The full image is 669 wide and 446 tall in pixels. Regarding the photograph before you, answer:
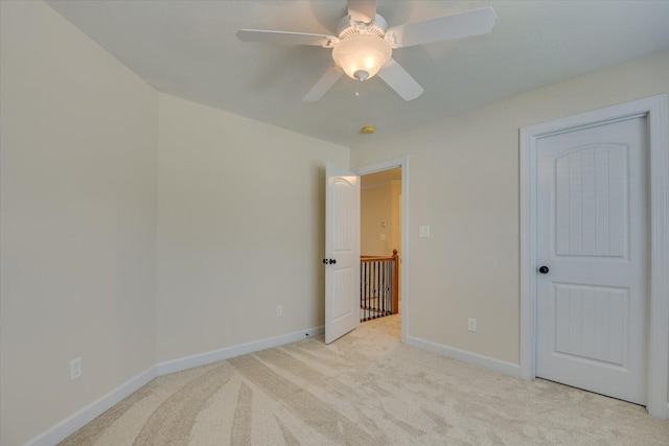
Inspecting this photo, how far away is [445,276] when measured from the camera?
10.2 ft

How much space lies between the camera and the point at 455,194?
3057 millimetres

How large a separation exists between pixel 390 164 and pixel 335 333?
2033 millimetres

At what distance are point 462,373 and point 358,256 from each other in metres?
1.74

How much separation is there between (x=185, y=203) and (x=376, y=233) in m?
4.41

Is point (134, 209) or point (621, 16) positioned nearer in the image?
point (621, 16)

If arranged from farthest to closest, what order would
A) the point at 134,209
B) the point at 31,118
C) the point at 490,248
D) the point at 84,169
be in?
the point at 490,248
the point at 134,209
the point at 84,169
the point at 31,118

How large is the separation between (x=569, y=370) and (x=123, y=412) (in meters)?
3.23

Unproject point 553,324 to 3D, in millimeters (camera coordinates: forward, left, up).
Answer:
(2488, -1758, -814)

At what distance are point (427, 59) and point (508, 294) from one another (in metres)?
2.01

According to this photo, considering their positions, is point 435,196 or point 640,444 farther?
point 435,196

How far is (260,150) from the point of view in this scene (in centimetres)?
328

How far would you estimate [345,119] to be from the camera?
3152 millimetres

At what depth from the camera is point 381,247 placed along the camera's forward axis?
21.4 feet

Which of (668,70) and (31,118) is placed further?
(668,70)

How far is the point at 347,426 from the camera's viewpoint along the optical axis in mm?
1868

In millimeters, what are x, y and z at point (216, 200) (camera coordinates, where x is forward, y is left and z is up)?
(2941, 1116, 218)

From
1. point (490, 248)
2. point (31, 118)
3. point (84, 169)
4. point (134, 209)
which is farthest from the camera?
point (490, 248)

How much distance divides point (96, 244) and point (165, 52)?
4.41 ft

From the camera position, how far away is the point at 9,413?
1.48m

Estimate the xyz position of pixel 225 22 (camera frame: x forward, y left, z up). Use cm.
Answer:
(175, 61, 113)

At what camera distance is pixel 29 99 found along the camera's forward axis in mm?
1599

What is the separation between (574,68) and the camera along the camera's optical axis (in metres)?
2.21
